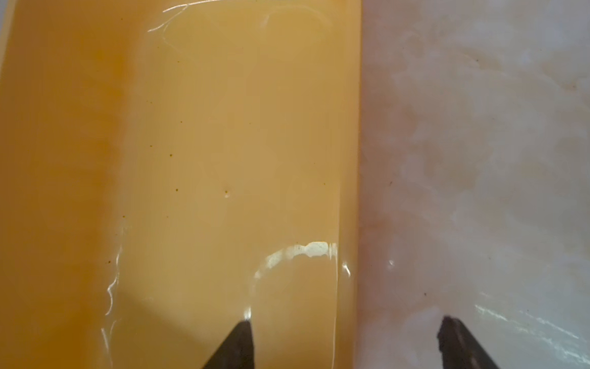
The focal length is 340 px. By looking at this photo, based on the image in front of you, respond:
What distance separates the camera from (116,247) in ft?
0.698

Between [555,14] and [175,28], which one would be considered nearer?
[555,14]

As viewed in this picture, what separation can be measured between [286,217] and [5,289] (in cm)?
12.4

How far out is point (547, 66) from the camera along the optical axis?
0.149m

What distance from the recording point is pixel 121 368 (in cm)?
20.7

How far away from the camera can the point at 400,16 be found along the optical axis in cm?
17.6

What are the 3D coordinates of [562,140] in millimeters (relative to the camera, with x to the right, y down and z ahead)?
(127, -19, 145)

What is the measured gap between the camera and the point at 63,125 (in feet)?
0.632

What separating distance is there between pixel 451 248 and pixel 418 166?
0.040 metres

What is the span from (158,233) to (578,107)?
22.5 cm

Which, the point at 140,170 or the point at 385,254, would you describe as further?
the point at 140,170

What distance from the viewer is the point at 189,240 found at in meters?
0.200

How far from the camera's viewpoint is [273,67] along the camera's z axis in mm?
195

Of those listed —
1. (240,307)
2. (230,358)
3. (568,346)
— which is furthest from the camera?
(240,307)

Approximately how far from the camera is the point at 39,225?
187 mm

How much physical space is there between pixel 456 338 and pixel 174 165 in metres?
0.171

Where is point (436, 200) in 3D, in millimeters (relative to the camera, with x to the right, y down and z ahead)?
(70, 7, 163)

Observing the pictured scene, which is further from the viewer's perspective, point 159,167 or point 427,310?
point 159,167

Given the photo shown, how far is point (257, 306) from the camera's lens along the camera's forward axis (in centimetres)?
18.3

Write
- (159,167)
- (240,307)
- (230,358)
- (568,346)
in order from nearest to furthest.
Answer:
(230,358), (568,346), (240,307), (159,167)

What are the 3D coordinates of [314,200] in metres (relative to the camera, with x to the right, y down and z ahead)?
(0.012, 0.007, 0.181)

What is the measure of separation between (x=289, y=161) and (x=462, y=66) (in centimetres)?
10.3

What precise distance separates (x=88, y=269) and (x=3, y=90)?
9.2 centimetres
